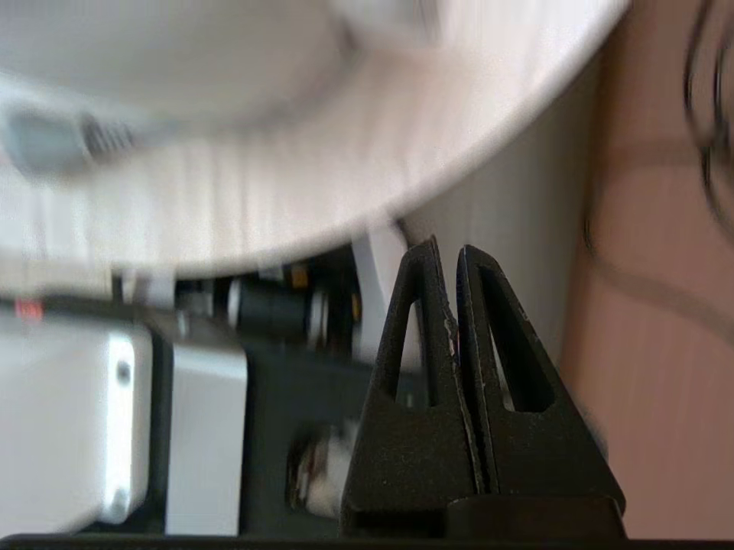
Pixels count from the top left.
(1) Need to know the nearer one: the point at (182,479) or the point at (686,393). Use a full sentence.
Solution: Comparing the point at (182,479) with the point at (686,393), the nearer to the camera is the point at (182,479).
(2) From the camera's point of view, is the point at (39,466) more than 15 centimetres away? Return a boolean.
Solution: True
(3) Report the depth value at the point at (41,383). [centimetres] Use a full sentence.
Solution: The photo places the point at (41,383) at a depth of 31.1 centimetres.
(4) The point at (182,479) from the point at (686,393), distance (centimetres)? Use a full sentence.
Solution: The real-world distance between the point at (182,479) and the point at (686,393) is approximately 53.3 centimetres.
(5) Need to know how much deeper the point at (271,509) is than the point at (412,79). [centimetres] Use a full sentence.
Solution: Measured from the camera, the point at (271,509) sits behind the point at (412,79) by 13.1 centimetres.
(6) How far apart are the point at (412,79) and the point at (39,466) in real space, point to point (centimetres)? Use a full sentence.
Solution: The real-world distance between the point at (412,79) and the point at (39,466) is approximately 31.4 centimetres.
